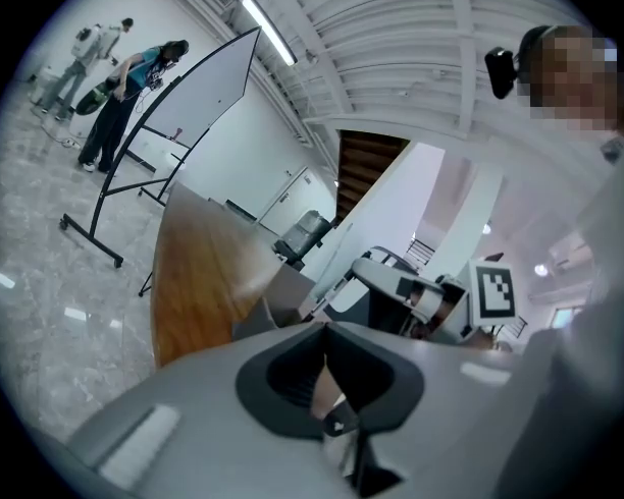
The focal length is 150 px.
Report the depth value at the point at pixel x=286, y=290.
0.26 meters

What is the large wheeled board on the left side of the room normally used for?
It is normally used for writing or drawing information so that others can see it.

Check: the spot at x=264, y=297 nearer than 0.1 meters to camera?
No

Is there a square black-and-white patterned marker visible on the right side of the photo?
Yes, there is.

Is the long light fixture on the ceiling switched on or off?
Switched on

